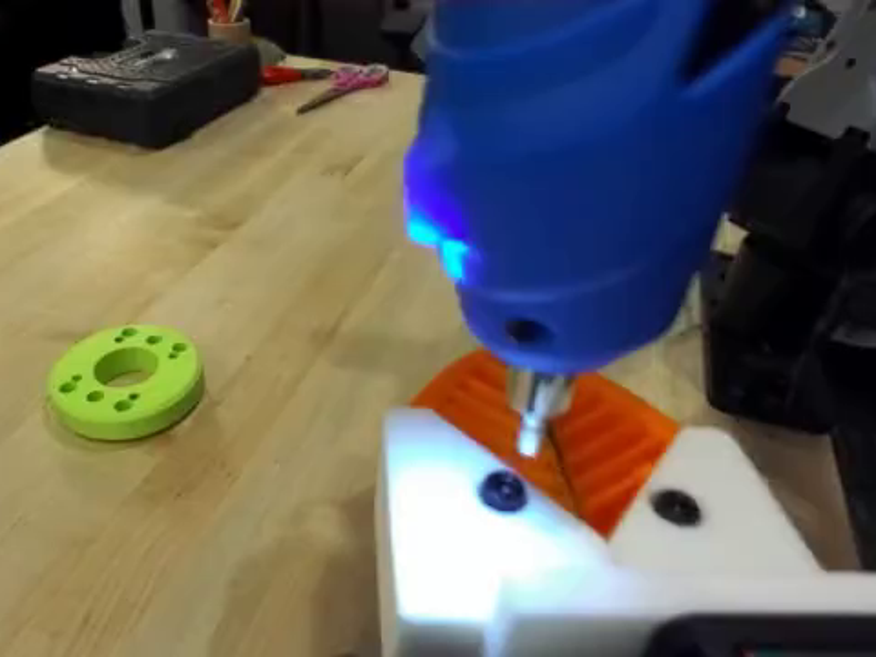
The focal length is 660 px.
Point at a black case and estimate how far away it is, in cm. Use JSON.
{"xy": [137, 97], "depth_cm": 68.6}
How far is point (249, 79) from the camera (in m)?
0.836
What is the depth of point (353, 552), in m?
0.326
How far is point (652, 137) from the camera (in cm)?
7.5
